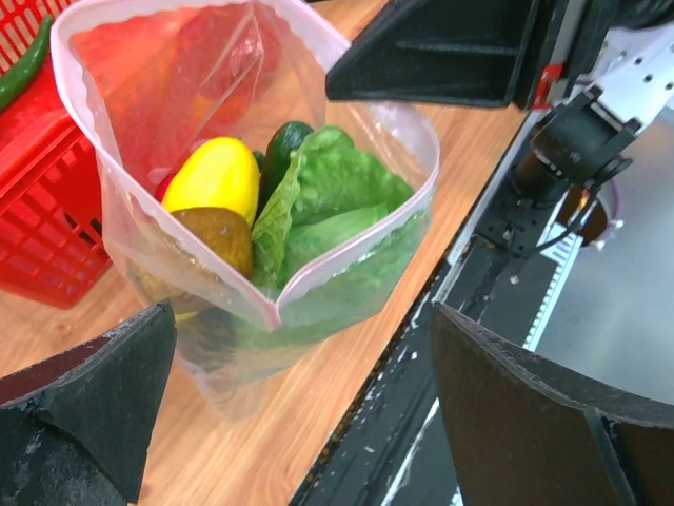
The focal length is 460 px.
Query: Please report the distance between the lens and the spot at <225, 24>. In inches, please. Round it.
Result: 9 in
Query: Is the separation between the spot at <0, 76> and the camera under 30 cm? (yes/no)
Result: no
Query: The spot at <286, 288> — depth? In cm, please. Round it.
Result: 16 cm
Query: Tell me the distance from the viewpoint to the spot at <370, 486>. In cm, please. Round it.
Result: 42 cm
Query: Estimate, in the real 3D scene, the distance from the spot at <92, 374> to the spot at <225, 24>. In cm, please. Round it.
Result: 19 cm
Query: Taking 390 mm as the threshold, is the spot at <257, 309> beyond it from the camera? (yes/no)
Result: no
